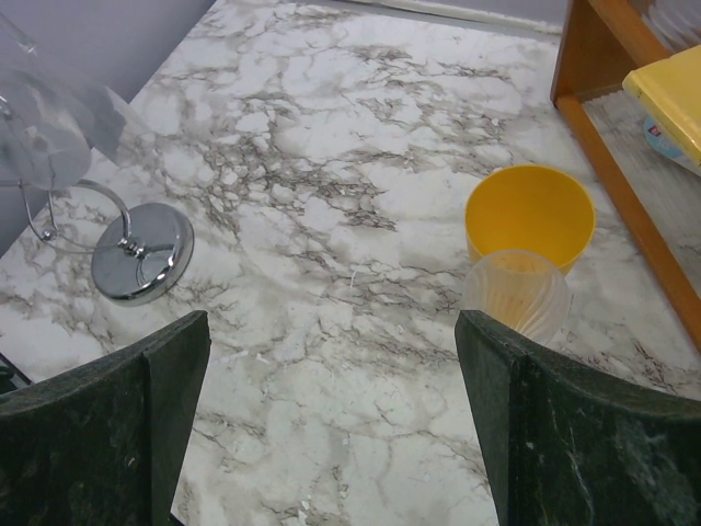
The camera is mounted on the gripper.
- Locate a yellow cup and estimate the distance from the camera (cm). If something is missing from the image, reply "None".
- <530, 215>, 32.0 cm
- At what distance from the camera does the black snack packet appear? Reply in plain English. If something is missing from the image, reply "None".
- None
